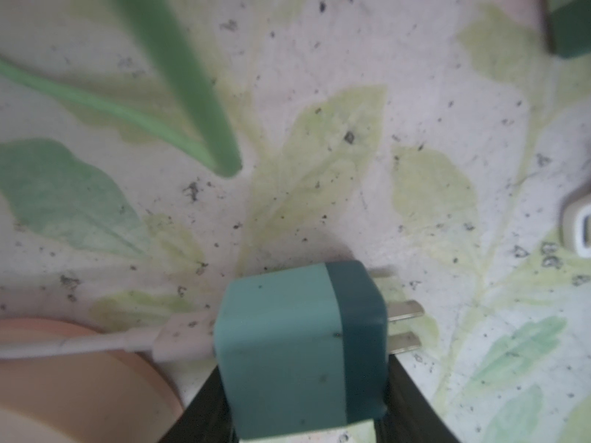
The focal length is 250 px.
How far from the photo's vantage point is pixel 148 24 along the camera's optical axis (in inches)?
2.72

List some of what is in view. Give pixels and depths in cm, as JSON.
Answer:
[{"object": "teal plug", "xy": [282, 333], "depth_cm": 6.4}]

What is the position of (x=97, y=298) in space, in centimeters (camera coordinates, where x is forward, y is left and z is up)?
(9.4, 7.0, -2.5)

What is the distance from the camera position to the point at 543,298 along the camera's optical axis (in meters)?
0.090

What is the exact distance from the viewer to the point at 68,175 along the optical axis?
8.2 cm

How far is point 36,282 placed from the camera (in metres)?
0.093

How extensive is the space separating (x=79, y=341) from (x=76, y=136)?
63 mm

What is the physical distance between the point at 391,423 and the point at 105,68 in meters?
0.121

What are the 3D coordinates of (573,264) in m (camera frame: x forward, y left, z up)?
(0.086, -0.103, -0.015)

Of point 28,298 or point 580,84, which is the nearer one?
point 580,84

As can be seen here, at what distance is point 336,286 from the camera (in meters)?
0.072

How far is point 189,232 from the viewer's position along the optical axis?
86 millimetres

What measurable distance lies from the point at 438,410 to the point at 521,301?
56 millimetres

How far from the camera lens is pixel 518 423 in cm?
10.9

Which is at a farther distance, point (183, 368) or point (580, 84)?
point (183, 368)

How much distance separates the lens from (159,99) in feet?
0.244

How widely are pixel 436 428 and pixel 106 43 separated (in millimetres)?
125
